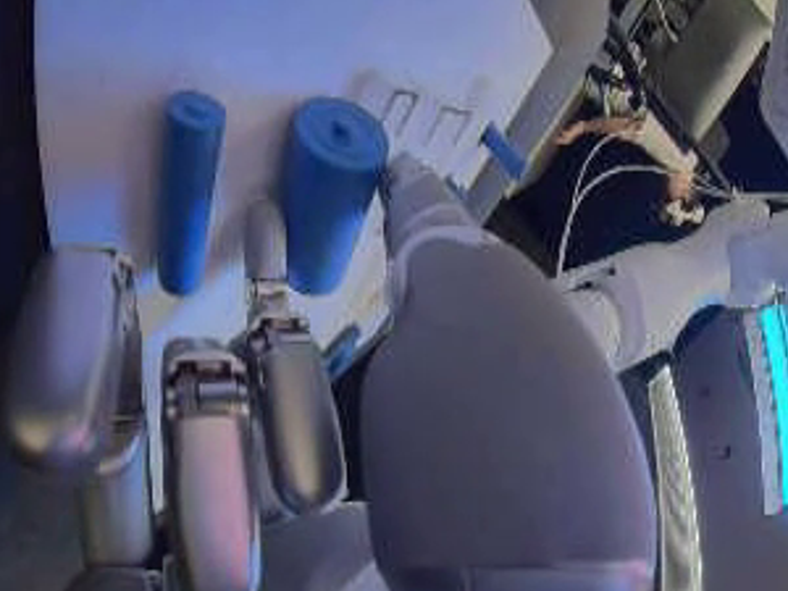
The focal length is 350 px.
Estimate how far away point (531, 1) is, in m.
0.18
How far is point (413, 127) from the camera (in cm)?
14.7
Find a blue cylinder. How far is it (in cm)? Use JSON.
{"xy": [337, 153], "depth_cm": 11.0}
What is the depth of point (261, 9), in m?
0.08
